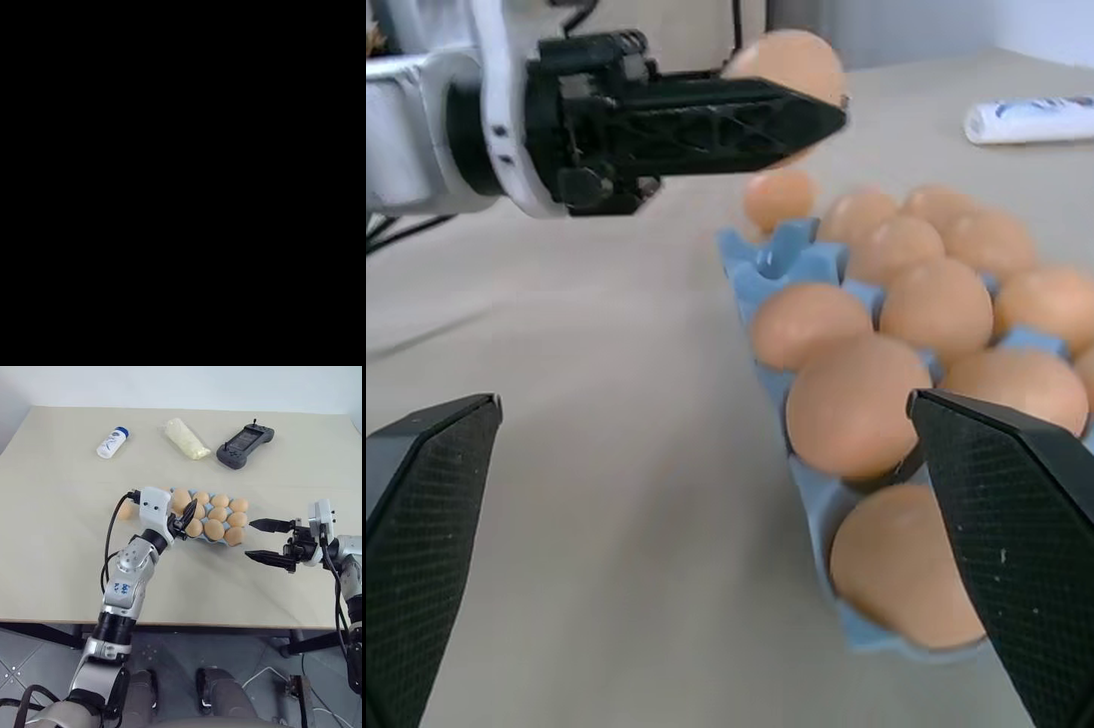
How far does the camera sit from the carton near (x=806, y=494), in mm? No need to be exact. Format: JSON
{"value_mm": 175}

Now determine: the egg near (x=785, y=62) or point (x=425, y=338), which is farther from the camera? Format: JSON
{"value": "point (x=425, y=338)"}

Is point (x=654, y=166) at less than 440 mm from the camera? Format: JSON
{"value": true}

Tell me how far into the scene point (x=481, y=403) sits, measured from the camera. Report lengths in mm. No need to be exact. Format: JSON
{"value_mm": 89}

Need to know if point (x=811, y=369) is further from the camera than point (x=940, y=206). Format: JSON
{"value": false}

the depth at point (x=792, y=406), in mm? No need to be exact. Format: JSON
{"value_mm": 189}

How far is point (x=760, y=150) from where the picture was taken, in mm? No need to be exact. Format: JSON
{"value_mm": 193}

